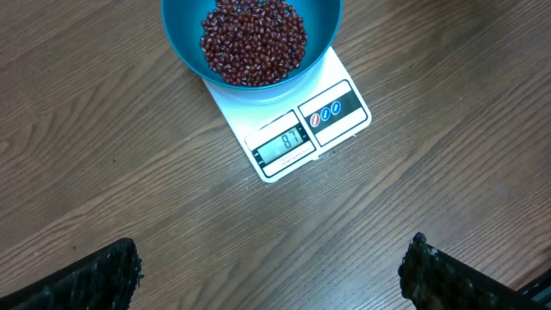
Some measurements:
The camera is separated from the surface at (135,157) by 14 inches.
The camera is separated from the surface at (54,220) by 14 inches.
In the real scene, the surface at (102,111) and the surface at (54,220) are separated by 6 inches, point to point.
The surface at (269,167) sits 13 inches from the camera.
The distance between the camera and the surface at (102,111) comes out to 14 inches.
